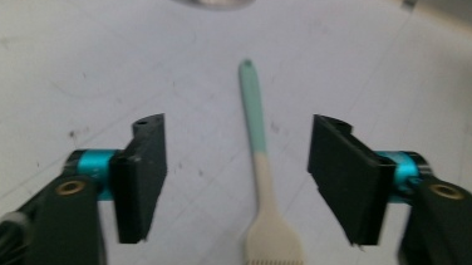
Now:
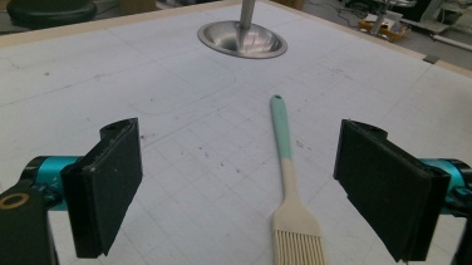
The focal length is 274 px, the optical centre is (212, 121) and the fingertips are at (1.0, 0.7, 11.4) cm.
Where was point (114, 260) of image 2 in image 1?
out of view
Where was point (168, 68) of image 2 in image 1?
[107, 25]
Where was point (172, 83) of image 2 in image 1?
[113, 48]
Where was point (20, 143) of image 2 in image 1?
out of view
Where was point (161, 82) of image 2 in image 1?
[97, 46]
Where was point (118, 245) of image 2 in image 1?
out of view
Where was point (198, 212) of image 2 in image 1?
[151, 243]
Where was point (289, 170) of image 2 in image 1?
[263, 169]
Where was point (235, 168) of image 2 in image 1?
[197, 170]
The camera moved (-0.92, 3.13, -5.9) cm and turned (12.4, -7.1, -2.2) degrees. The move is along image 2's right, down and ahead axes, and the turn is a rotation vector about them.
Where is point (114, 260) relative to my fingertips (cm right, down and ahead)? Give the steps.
Match in image 1: out of view, so can't triangulate
Depth: about 16.1 cm
Right of the camera = (x - centre x) * depth / focal length = (114 - 212) * 16.1 / 274 = -5.8 cm
Down from the camera = (y - centre y) * depth / focal length = (260 - 121) * 16.1 / 274 = 8.2 cm
From the fingertips = (right, down, depth) - fingertips = (-5.8, 8.2, 16.1) - (1.0, 0.7, 11.4) = (-6.8, 7.5, 4.7) cm
Is that point where the fingertips would close? no
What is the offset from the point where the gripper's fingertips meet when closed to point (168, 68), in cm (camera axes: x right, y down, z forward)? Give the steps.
Match in image 1: (107, 25)
Lens distortion: small
With the camera's turn undone = (107, 25) rotated by (-12.4, 7.1, 2.2) degrees = (151, 87)
Parallax in y = 87 - 68 = 19 px
Pixels from centre = 87 - 121 = -34 px
Depth = (focal length * move down - pixels from centre * move ahead) / parallax = (274 * 3.13 - (-34) * (-5.9)) / 19 = (857.62 - 200.6) / 19 = 657.02 / 19 = 34.6 cm
Right of the camera = (x - centre x) * depth / focal length = (168 - 212) * 34.6 / 274 = -5.6 cm
Down from the camera = (y - centre y) * depth / focal length = (68 - 121) * 34.6 / 274 = -6.7 cm
From the fingertips = (right, down, depth) - fingertips = (-5.6, -6.7, 34.6) - (1.0, 0.7, 11.4) = (-6.6, -7.4, 23.2) cm
Is that point where the fingertips would close? no
